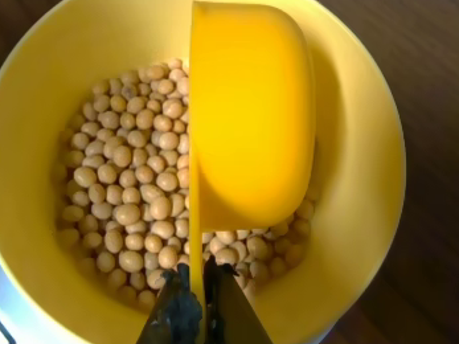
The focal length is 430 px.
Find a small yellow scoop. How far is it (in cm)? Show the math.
Pixel: (251, 103)
Opposite edges: (191, 152), (312, 152)
Apparent size = 312 − 191 = 121 px
Actual size ≈ 2.8 cm
Distance = focal length × actual size ÷ apparent size = 430 × 2.8 ÷ 121 = 10.0 cm
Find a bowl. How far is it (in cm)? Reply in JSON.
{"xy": [117, 29], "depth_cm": 14.9}
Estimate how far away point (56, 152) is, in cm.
15.0
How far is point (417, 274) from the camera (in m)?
0.19
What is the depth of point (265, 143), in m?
0.09
